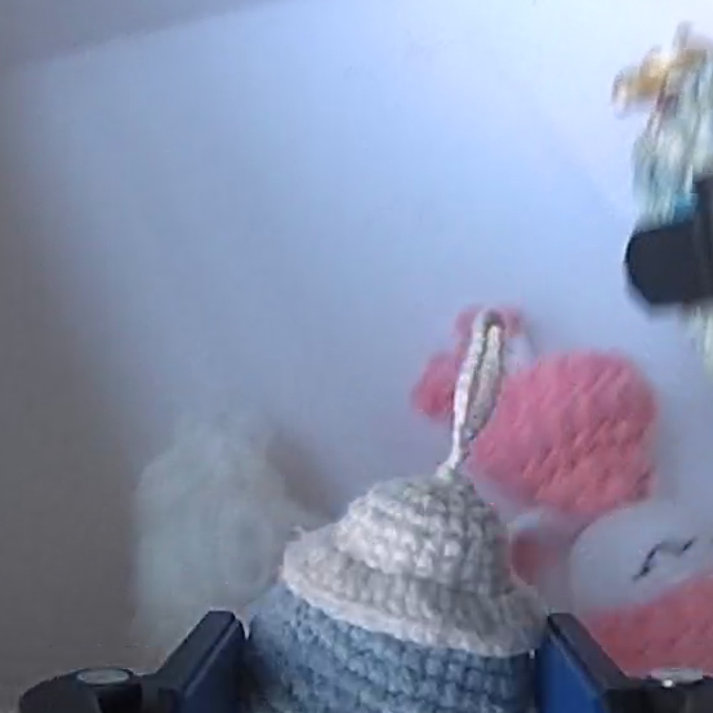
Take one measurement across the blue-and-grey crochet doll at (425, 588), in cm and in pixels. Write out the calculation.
True size ≈ 4.0 cm
Opposite edges: (266, 588), (530, 588)
Size in the image = 530 - 266 = 264 px
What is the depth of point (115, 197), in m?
0.299
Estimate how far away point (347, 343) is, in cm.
29.4
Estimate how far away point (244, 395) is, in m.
0.280
